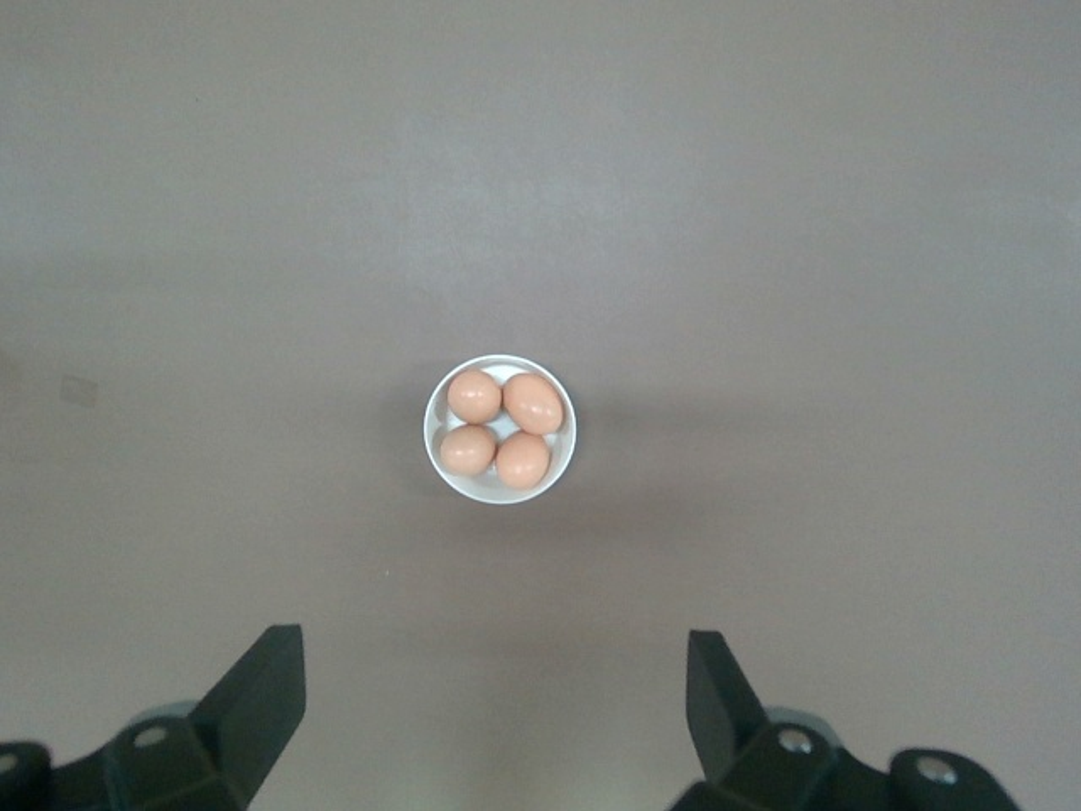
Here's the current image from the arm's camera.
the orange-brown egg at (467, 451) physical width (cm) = 4.3
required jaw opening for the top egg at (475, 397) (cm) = 4.1
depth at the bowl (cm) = 52.7
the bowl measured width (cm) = 12.0
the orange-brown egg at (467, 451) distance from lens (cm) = 51.3
